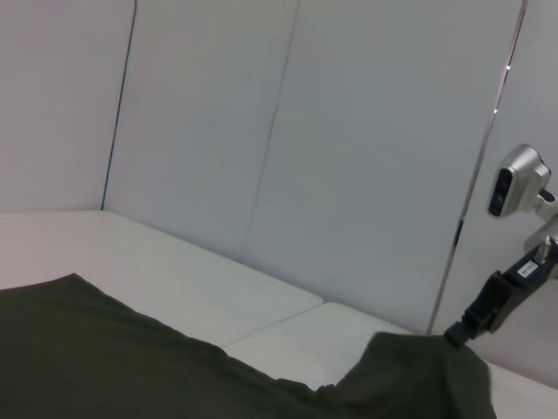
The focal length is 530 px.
Find the distance between the back wall near (288, 130) and the camera.
a) 936 mm
b) 1741 mm

a)

I want to know how far pixel (268, 147) is from the camera.
a) 483 mm
b) 957 mm

b)

Please report the distance between the lens and pixel (25, 402).
a) 447 mm
b) 710 mm
c) 1127 mm
d) 282 mm

a)

In terms of distance from the camera, does pixel (513, 405) exceed pixel (108, 268)?
a) No
b) Yes

a)

does pixel (119, 383) sit closer to the lens than pixel (279, 256) does
a) No
b) Yes

b)

